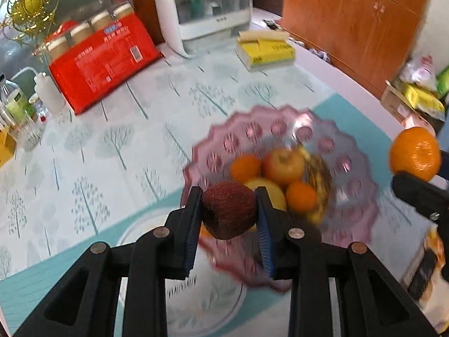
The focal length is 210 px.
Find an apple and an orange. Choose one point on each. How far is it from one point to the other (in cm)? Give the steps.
Apple: at (284, 165), depth: about 28.2 cm
Orange: at (301, 196), depth: about 25.1 cm
Difference across the image: about 4.0 cm
Depth difference = 28.2 - 25.1 = 3.1 cm
Straight-line distance = sqrt(difference across the image^2 + depth difference^2) = sqrt(4.0^2 + 3.1^2) = 5.1 cm
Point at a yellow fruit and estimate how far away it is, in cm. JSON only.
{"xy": [276, 196], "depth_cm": 25.1}
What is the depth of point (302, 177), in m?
0.287
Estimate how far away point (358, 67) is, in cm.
153.8
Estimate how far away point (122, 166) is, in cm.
36.0
